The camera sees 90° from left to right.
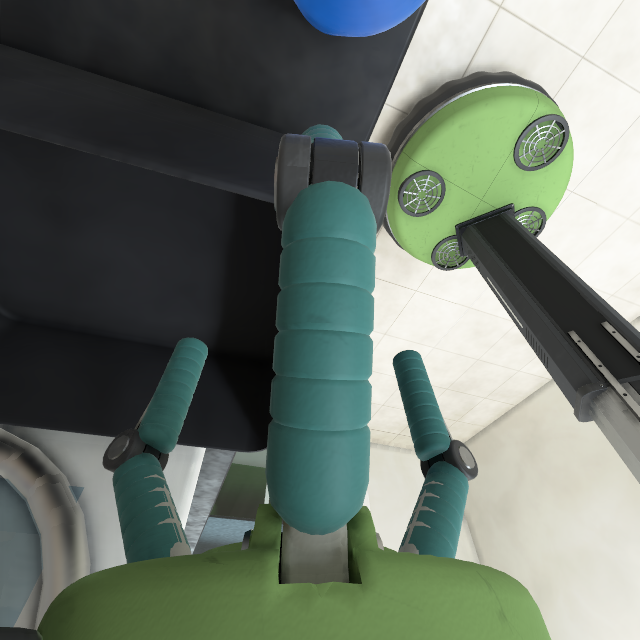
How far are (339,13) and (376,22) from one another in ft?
0.045

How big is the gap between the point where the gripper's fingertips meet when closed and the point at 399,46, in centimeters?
23.2

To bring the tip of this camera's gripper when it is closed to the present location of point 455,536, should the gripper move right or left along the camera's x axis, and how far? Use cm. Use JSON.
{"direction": "right", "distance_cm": 4.4}

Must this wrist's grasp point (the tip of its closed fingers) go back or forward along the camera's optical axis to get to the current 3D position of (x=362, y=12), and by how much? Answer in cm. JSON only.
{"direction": "back", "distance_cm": 2.6}

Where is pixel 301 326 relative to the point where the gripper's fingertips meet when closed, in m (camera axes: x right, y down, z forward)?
(0.003, 0.007, -0.091)

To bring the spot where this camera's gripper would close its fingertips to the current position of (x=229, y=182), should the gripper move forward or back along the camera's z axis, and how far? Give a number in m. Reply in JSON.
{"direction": "forward", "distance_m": 0.035}

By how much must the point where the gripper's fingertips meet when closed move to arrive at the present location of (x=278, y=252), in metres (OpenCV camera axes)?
(-0.040, -0.067, 0.213)

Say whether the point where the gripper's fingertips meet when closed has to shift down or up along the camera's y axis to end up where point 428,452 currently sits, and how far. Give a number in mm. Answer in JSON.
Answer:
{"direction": "down", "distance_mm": 55}

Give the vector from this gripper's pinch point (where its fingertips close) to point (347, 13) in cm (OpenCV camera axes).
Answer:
(1.5, -9.6, -2.5)

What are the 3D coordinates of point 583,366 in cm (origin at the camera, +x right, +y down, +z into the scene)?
(47.6, 8.4, 57.4)

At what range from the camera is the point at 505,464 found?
2099mm

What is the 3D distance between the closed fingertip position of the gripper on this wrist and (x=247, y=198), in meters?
0.216

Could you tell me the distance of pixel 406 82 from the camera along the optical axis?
96.0 cm

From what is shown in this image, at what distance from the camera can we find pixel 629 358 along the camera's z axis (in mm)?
551

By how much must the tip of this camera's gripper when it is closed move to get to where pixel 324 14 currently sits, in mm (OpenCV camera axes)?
(7, -100, -20)

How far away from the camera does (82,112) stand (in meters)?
0.178

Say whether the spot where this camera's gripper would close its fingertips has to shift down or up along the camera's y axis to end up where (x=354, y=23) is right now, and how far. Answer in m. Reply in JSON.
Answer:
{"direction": "up", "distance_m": 0.097}

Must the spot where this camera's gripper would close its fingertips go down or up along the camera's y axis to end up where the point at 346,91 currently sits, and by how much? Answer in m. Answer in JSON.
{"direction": "up", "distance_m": 0.176}

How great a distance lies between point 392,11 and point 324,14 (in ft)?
0.076
